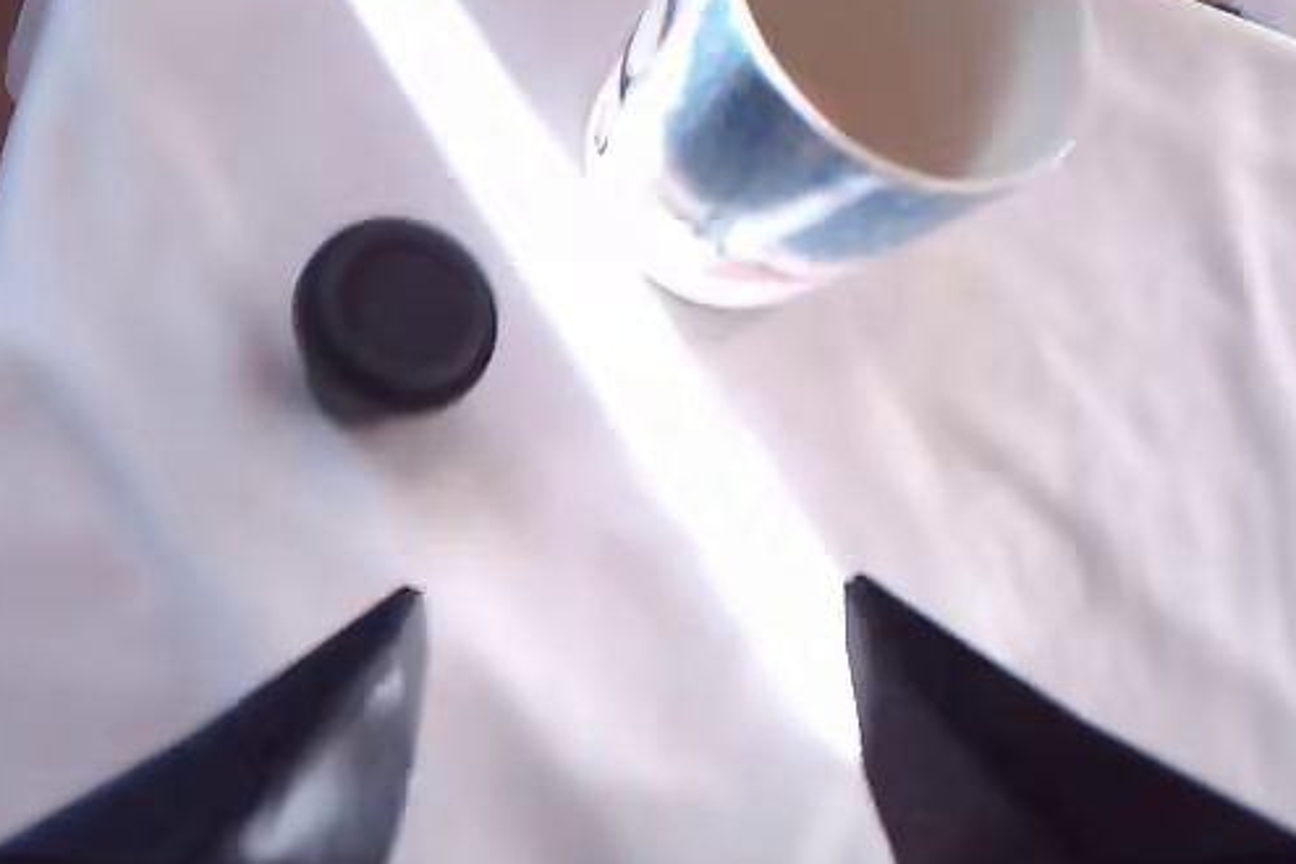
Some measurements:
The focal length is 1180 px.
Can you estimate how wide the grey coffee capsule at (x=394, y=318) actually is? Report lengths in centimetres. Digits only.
3.7
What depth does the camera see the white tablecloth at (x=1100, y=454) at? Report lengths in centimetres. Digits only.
30.7
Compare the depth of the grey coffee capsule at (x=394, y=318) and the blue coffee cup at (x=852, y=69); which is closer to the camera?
grey coffee capsule
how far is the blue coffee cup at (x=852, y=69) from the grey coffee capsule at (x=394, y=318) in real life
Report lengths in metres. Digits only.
0.126
